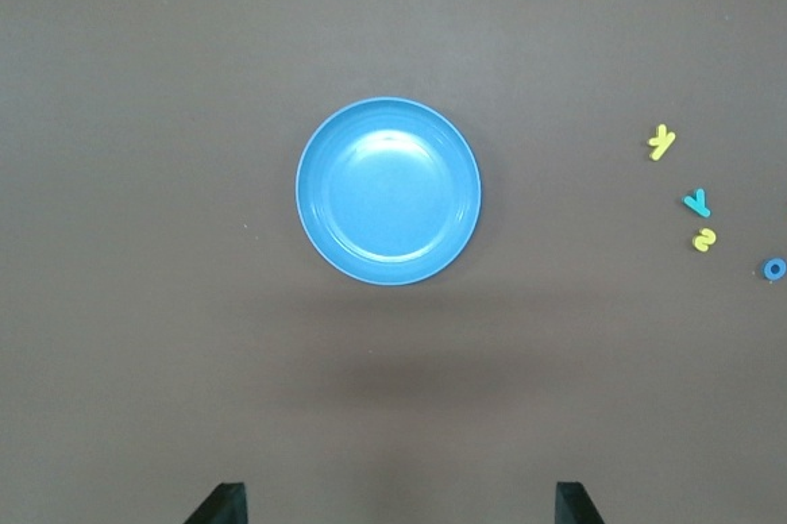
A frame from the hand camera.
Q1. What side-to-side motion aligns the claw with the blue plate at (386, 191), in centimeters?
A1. Should be 4.5 centimeters to the left.

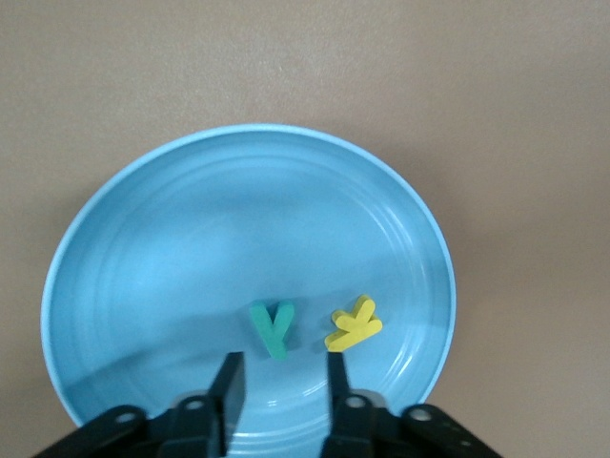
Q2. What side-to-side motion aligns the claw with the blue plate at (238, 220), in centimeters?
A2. Should be 2.3 centimeters to the left.

